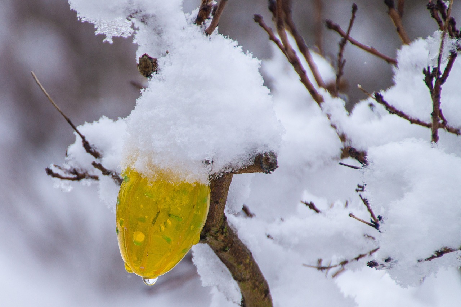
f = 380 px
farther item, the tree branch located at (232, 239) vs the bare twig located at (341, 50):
the bare twig
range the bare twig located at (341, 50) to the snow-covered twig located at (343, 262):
0.12 metres
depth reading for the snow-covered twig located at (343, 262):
0.22 metres
